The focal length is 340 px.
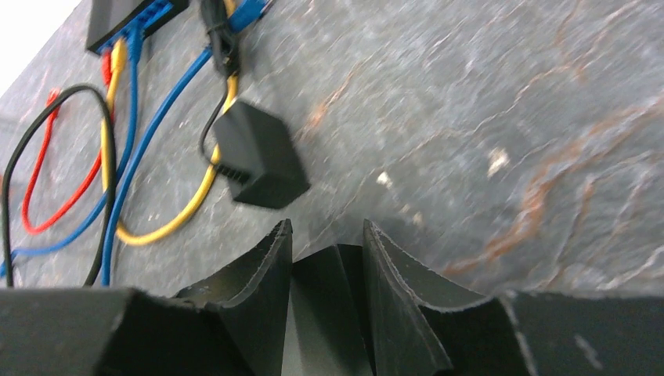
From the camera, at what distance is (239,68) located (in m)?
0.230

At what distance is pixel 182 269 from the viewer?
0.229 metres

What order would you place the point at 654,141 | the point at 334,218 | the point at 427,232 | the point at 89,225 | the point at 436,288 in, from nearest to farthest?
the point at 436,288 < the point at 654,141 < the point at 427,232 < the point at 334,218 < the point at 89,225

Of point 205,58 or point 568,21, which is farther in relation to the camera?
point 205,58

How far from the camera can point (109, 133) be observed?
11.85 inches

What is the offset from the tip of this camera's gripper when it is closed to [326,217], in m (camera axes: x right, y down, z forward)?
(-0.001, -0.003, 0.019)

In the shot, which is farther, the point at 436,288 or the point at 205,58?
the point at 205,58

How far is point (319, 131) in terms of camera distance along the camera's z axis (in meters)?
0.181

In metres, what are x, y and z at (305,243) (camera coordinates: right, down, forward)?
(-0.013, 0.028, 0.173)

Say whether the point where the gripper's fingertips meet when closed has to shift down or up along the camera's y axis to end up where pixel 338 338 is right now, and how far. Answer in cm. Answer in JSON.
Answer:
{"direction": "down", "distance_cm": 3.8}

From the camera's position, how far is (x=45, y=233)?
39.3cm

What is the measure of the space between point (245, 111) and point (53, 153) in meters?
0.407

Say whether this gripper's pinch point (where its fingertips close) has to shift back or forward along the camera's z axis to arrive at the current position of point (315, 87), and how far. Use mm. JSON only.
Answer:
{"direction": "forward", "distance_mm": 40}

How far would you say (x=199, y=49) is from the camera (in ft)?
0.884

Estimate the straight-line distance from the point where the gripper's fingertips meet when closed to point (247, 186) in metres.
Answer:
0.042

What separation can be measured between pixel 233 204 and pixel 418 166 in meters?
0.119

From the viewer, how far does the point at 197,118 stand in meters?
0.252

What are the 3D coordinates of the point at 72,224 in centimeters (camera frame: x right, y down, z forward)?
(-27.3, 3.7, 35.4)

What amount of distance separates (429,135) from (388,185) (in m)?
0.028

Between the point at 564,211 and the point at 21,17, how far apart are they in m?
0.736

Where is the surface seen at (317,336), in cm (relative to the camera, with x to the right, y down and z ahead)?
(-0.5, 5.7, 13.1)

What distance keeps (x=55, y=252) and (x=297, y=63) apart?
0.358 metres

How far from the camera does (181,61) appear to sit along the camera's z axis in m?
0.283

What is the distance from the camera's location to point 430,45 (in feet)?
0.502

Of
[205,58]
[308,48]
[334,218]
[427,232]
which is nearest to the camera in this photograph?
[427,232]

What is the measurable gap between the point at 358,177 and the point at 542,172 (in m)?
0.075

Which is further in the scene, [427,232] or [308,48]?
[308,48]
